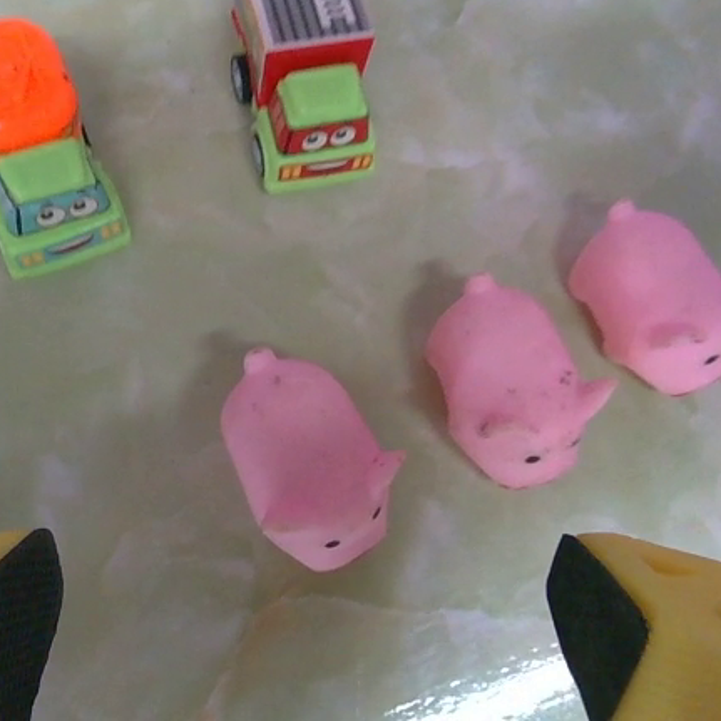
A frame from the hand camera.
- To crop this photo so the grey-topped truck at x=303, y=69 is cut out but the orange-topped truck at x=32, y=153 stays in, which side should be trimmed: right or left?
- Right
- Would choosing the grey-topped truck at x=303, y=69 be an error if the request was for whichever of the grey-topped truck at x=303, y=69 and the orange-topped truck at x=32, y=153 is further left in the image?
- Yes
